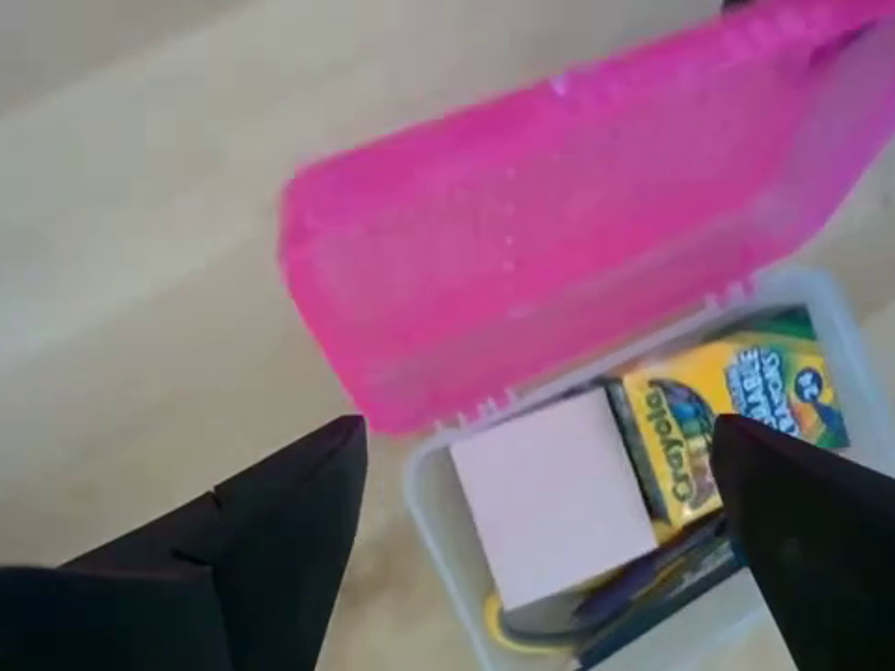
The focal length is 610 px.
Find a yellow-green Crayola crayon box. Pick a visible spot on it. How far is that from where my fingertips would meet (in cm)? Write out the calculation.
Where the fingertips would meet: at (535, 447), depth: about 11.0 cm
Yellow-green Crayola crayon box: at (754, 373), depth: about 28.6 cm
Forward = object depth - fingertip depth = 28.6 - 11.0 = 17.6 cm
Right of the fingertips: about 12.1 cm
Down from the fingertips: about -0.4 cm
Straight-line distance = sqrt(forward^2 + right^2 + down^2) = sqrt(17.6^2 + 12.1^2 + (-0.4)^2) = 21.4 cm
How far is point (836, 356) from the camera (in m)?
0.313
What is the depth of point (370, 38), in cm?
27.6
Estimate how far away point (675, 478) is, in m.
0.281
